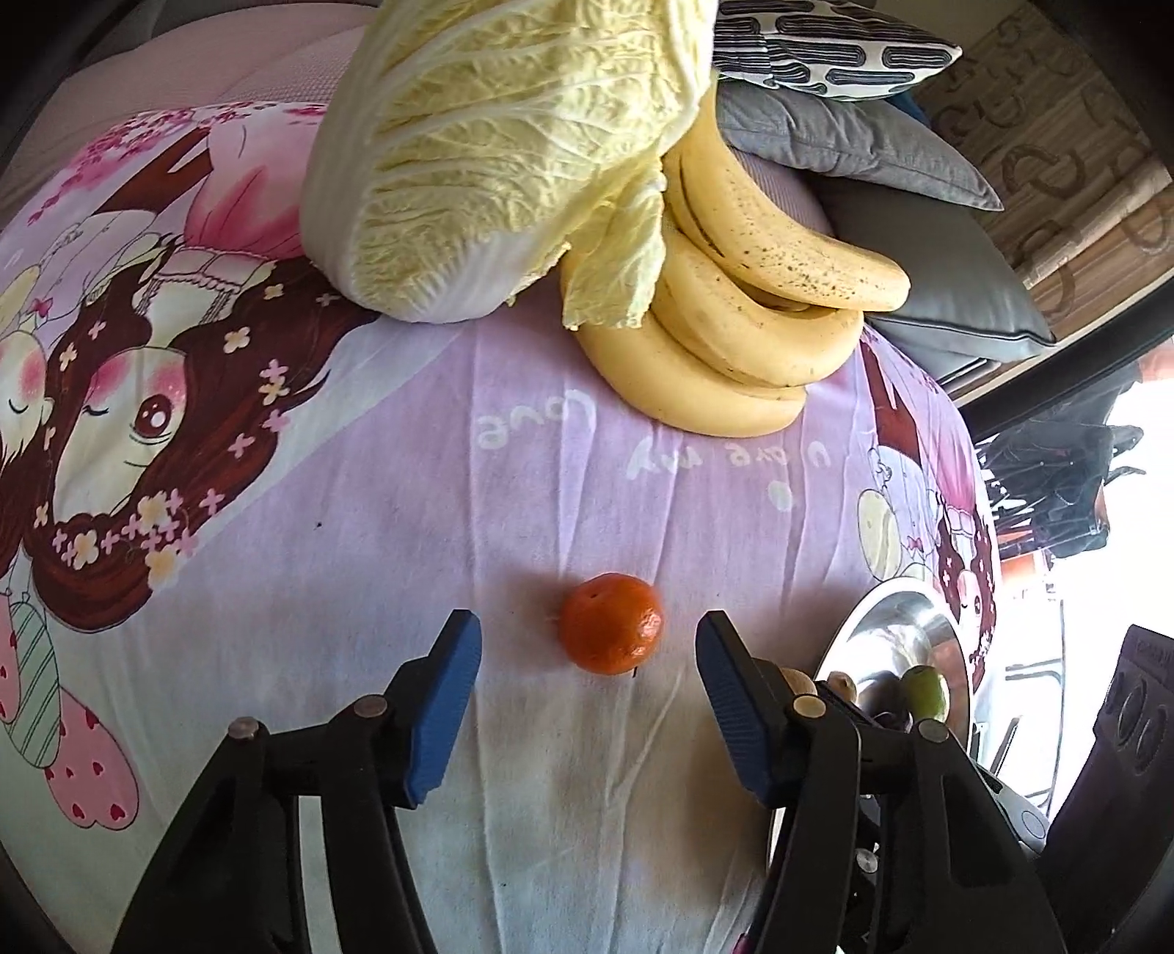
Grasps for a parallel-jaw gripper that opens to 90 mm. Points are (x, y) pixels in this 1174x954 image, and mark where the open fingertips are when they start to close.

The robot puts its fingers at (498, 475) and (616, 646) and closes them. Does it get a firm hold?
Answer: No

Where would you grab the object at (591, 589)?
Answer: [[594, 549], [608, 702]]

